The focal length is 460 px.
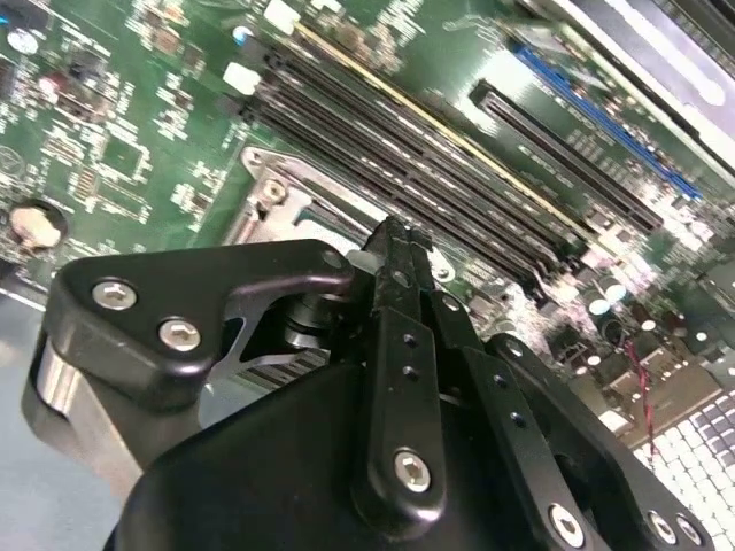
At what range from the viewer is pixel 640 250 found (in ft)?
0.638

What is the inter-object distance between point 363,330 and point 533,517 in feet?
0.164

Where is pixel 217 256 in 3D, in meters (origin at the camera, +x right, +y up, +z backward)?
(-0.029, 0.003, -0.090)

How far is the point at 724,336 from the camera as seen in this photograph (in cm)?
19.3

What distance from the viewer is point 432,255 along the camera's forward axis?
19.8 cm

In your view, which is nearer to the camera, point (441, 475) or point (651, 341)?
point (441, 475)

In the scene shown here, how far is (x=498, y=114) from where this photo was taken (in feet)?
0.519

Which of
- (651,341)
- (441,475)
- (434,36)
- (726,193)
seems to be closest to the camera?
(441,475)

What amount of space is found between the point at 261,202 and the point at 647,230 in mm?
154

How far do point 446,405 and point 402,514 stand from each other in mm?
34

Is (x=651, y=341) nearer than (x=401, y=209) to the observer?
No

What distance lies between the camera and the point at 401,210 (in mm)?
188

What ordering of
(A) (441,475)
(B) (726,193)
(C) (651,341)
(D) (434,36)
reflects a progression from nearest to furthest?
(A) (441,475), (D) (434,36), (B) (726,193), (C) (651,341)

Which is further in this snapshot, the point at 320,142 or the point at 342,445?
the point at 320,142

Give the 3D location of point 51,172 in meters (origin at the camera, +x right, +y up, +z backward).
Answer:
(-0.129, 0.042, -0.186)

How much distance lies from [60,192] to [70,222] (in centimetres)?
1.4

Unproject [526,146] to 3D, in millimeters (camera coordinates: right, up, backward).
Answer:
(61, 48, -172)

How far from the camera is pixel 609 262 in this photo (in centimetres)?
19.8

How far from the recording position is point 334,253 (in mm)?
113

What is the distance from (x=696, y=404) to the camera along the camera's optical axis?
0.636 ft

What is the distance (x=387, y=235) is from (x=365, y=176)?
4.4cm

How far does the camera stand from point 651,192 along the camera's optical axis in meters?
0.180
